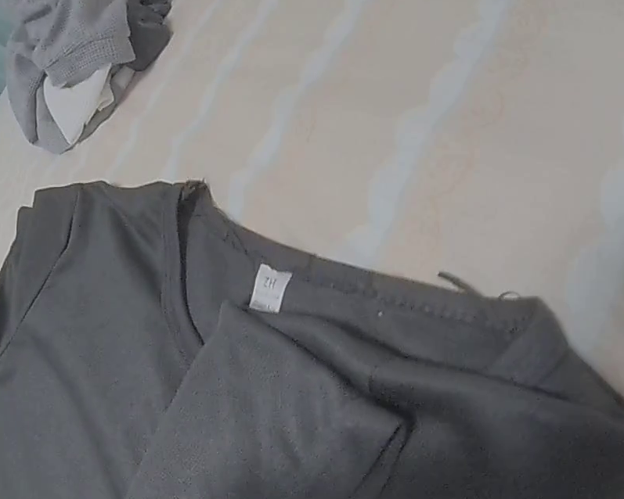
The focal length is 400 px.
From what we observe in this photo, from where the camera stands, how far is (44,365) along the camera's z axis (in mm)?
236

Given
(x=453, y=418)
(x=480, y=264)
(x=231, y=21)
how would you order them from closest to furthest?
(x=453, y=418) → (x=480, y=264) → (x=231, y=21)

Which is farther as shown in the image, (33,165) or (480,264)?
(33,165)

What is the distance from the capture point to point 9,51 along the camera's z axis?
0.391 meters

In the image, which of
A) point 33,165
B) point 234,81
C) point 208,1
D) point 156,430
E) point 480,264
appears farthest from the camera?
point 33,165

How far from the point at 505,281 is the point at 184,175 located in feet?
0.607

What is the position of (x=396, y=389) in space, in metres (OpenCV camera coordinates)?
(0.027, 0.040, 0.123)

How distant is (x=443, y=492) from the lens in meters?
0.106

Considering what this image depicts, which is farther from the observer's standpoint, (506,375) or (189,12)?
(189,12)

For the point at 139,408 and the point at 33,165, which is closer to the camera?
the point at 139,408

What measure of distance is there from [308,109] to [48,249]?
23.0cm

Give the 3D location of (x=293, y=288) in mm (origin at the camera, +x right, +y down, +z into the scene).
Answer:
(-7, 15, 169)

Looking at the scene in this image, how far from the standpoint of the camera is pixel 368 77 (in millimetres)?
204

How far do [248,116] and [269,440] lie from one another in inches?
7.00

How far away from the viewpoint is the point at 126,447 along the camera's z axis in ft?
0.550

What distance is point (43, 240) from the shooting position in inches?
11.62

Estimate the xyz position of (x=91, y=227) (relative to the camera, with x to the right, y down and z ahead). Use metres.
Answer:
(-0.159, -0.024, 0.279)

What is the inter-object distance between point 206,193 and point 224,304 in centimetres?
7.8

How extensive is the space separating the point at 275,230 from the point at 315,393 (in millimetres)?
81

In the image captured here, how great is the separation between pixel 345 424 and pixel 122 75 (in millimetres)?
369

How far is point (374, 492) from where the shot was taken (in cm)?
11.2

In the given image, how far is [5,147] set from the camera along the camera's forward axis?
635 millimetres

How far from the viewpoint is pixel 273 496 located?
12.2 centimetres
